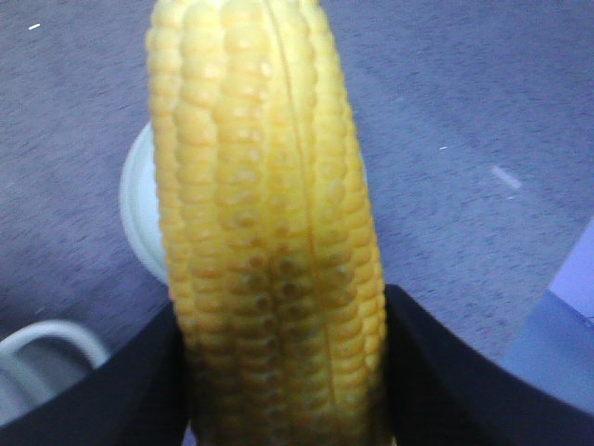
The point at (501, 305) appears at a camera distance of 15 inches.
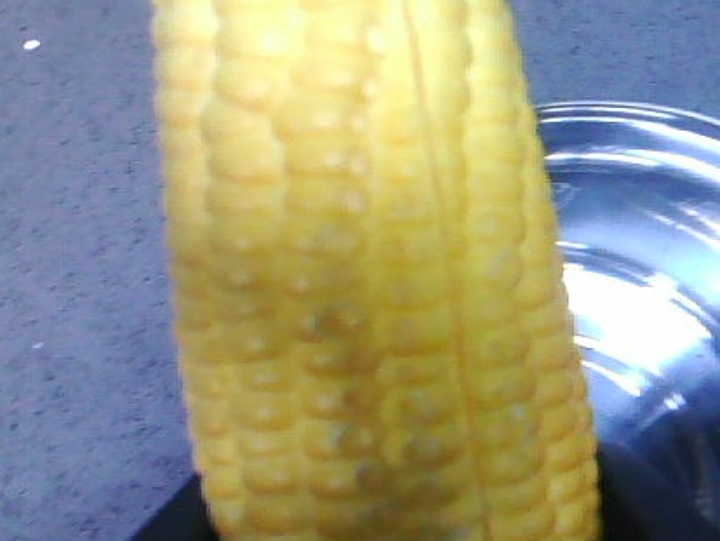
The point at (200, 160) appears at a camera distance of 4 inches.
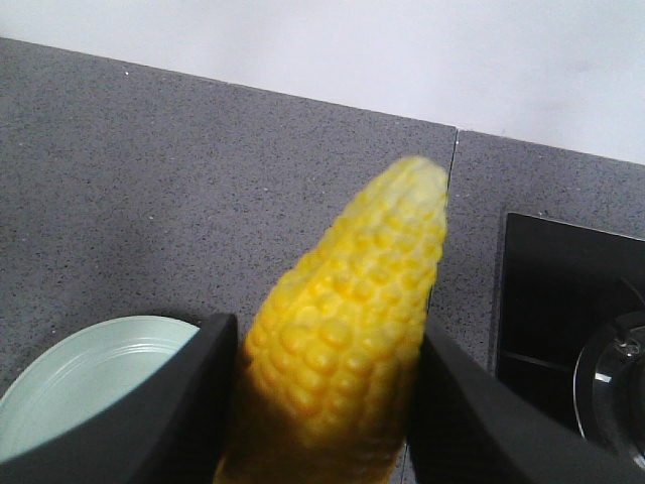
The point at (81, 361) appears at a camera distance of 16 inches.
